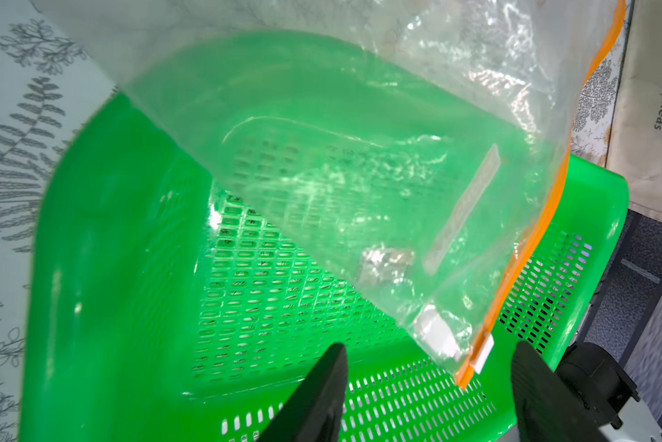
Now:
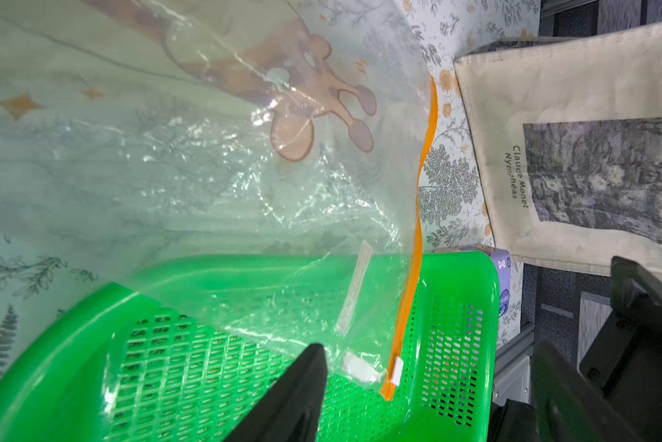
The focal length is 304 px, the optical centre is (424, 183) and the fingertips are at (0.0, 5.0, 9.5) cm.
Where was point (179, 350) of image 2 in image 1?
[283, 185]
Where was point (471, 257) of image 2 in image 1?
[605, 177]
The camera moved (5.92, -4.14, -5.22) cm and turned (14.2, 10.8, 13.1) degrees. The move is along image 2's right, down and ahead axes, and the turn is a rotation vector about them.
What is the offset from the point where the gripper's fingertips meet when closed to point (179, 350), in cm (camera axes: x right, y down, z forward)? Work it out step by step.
In image 1: (283, 185)
Lens distortion: small, but non-square pixels can throw off triangulation
Estimated depth ~ 21.5 cm
Right of the camera ~ -17.4 cm
Down from the camera ~ 11.1 cm
Offset = (right, down, depth) - fingertips = (-17.4, 11.1, 21.5) - (0.0, 5.0, 9.5) = (-17.4, 6.1, 12.0) cm
Between the fingers? no
